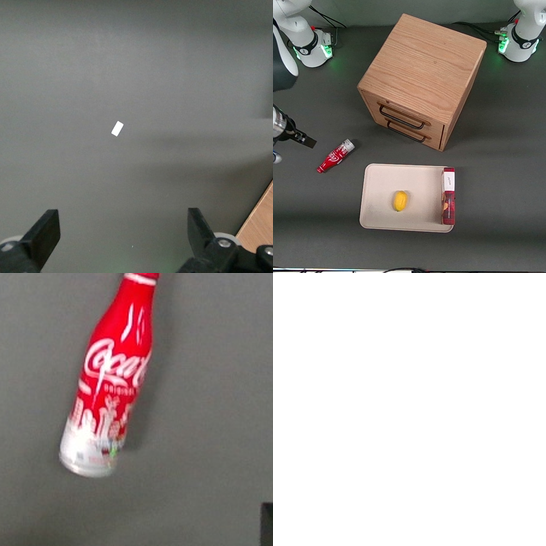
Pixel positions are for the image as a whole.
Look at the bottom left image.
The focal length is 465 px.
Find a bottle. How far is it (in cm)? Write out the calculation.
Pixel: (108, 367)
Edges: (84, 356), (145, 373)
Size in the image = √((145 − 84)² + (373 − 356)²) = 63 px
True size ≈ 5.0 cm
Depth = focal length × true size / size in the image = 465 × 5.0 / 63 = 36.9 cm
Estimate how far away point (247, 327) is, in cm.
41.1
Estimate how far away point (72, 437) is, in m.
0.377
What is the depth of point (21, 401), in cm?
41.9
